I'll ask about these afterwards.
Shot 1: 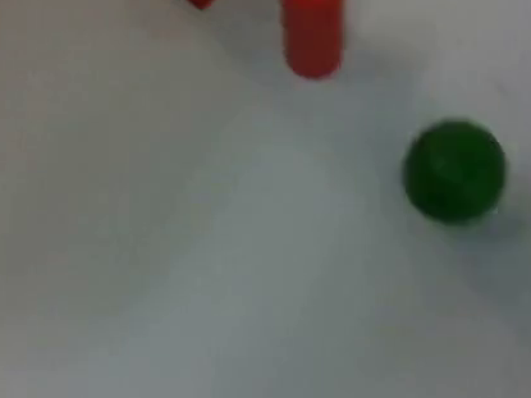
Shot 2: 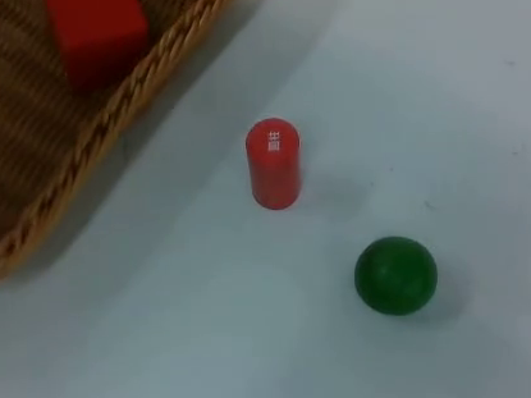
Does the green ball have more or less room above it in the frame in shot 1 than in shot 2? less
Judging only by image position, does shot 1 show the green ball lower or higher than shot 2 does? higher
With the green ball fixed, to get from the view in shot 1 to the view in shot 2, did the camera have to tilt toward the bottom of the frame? no
